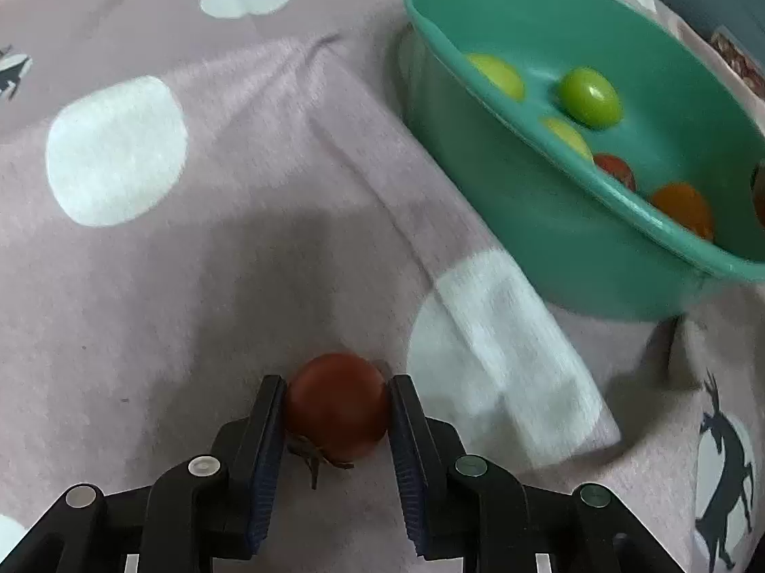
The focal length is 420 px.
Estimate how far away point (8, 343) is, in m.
0.127
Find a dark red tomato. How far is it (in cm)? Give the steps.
Pixel: (335, 398)
Edge pixels: (311, 442), (370, 363)
Size in the image = sqrt((370 - 311)**2 + (442 - 363)**2) = 99 px
True size ~ 2.7 cm
Depth = focal length * true size / size in the image = 420 * 2.7 / 99 = 11.5 cm
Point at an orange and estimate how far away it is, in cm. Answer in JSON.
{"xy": [675, 199], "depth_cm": 15.0}
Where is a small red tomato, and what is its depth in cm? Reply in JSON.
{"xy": [615, 165], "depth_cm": 16.5}
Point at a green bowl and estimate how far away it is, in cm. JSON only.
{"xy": [588, 242], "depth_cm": 10.5}
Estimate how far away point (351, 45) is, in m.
0.178
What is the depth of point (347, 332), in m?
0.135
